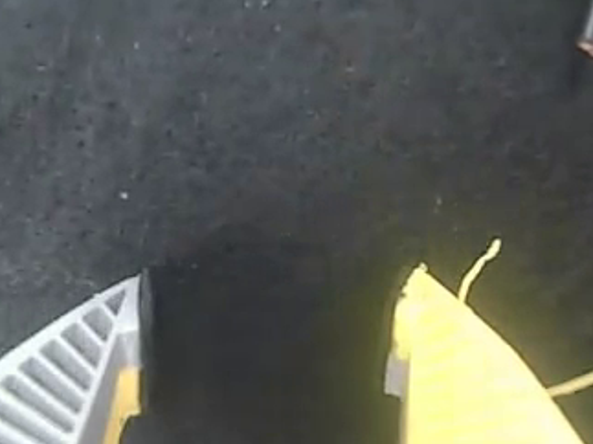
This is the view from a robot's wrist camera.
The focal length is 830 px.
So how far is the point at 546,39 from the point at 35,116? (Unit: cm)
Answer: roughly 7.3 cm
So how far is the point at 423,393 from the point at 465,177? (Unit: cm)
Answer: roughly 3.7 cm
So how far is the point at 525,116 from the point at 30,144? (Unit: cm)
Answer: roughly 7.1 cm
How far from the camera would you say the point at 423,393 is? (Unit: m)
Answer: roughly 0.102 m
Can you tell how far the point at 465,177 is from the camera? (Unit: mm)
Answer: roughly 124 mm
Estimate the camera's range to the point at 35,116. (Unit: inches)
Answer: roughly 4.4 in
